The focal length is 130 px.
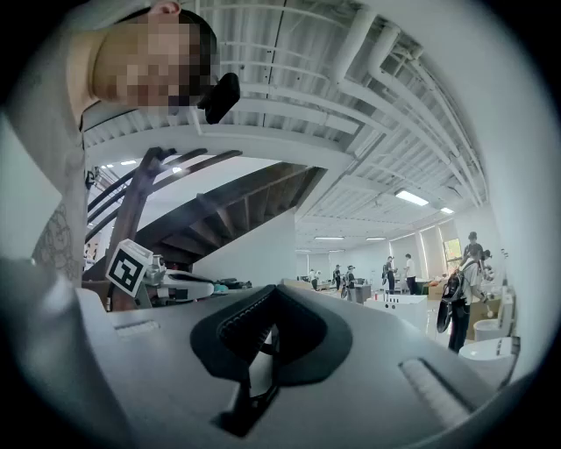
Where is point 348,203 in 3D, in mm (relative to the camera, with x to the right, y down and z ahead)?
(1467, -367, 2610)

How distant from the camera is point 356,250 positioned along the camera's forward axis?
4714mm

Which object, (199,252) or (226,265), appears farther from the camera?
(226,265)

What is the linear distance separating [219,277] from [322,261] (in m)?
4.061

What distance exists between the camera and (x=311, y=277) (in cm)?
461.1

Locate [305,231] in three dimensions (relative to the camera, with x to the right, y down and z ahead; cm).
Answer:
(80.7, 29.9, 398.7)

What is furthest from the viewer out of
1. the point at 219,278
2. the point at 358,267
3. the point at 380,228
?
the point at 358,267

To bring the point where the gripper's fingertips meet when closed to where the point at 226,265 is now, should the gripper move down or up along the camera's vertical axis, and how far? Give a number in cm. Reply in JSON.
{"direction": "down", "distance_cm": 65.9}

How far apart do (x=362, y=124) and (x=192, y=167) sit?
1.533 metres

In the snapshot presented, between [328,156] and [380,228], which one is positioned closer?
[328,156]

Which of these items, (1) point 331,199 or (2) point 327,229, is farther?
(2) point 327,229

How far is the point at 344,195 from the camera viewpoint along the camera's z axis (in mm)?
2311

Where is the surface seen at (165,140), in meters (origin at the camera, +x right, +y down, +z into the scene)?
(-1.079, -0.765, 0.913)

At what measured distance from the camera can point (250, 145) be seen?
3.602ft

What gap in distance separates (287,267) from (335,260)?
3.530m

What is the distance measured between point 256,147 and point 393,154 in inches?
67.64

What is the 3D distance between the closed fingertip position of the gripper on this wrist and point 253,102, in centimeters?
106.3

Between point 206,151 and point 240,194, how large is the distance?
56.9 cm

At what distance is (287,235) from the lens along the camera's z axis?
7.890 ft

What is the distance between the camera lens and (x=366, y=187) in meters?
1.787

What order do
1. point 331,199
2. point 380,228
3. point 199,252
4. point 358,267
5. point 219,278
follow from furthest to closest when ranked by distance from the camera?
point 358,267 > point 380,228 > point 331,199 > point 219,278 > point 199,252

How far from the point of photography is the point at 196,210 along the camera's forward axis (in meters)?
0.984

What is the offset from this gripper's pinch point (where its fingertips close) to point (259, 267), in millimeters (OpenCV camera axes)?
(-323, 722, 2019)

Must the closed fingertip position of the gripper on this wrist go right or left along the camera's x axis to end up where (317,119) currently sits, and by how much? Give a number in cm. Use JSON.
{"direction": "right", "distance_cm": 29.3}

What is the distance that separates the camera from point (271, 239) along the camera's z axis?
90.75 inches

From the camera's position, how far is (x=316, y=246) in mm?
4781

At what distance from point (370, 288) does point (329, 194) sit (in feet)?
13.725
